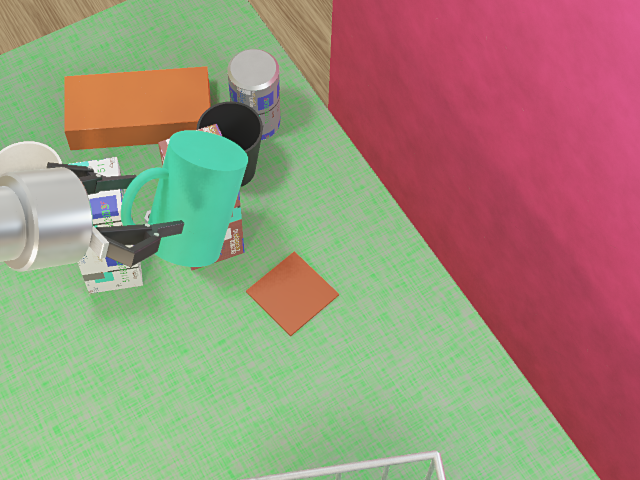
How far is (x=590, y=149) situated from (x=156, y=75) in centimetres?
57.9

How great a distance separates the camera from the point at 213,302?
4.572ft

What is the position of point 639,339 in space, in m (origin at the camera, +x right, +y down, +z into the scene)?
(0.433, 0.135, 1.513)

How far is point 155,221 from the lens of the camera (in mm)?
1049

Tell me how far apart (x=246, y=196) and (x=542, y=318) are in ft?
1.852

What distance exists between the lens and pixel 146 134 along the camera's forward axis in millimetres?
1483

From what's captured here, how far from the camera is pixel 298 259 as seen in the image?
1420 millimetres

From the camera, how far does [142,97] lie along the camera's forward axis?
1.485 m

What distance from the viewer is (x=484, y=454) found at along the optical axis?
4.284 ft

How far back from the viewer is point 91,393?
4.372 feet

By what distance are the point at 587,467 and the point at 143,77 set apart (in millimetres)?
758

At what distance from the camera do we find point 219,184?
101.6 cm

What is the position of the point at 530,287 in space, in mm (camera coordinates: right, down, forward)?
(329, 74, 1747)

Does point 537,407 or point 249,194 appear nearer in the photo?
point 537,407

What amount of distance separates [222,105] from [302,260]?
8.75 inches

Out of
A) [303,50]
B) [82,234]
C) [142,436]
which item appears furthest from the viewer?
[303,50]

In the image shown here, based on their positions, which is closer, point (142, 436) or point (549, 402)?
point (142, 436)
